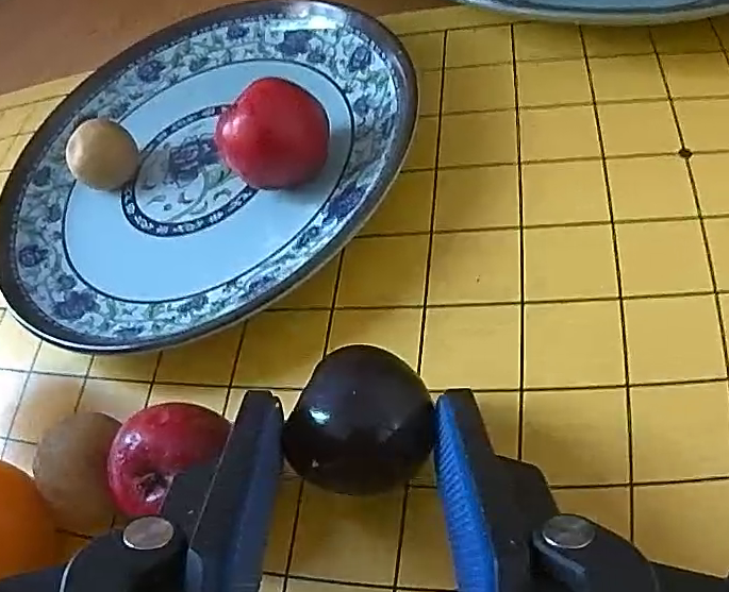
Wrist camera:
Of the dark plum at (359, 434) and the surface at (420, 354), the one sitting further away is the surface at (420, 354).
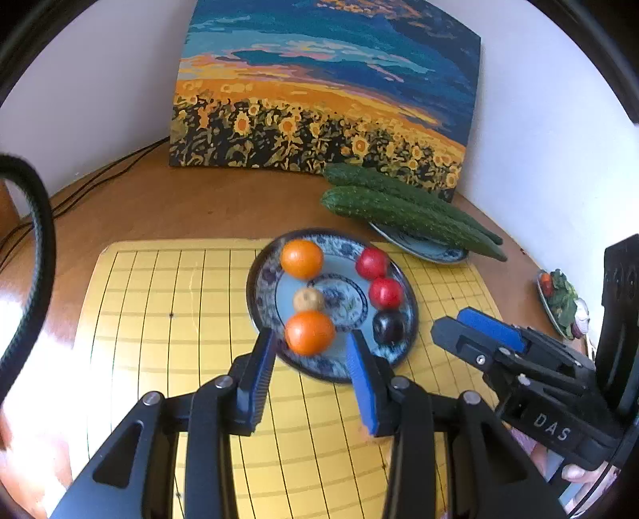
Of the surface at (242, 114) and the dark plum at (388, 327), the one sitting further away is the surface at (242, 114).
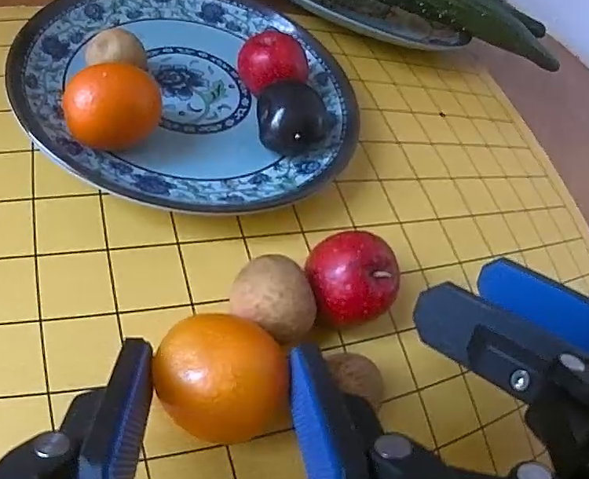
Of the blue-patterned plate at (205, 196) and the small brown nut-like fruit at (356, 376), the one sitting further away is the blue-patterned plate.
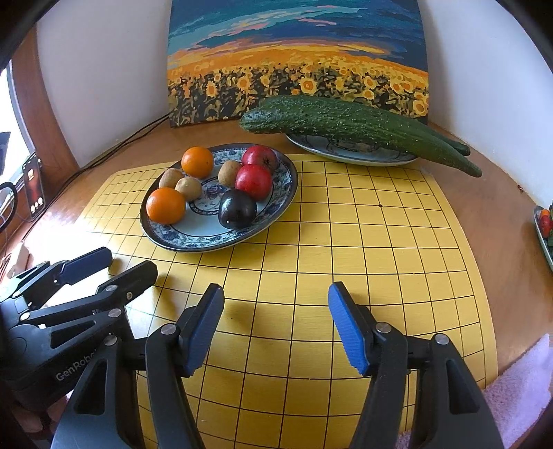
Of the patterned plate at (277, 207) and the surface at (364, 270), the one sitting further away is the patterned plate at (277, 207).
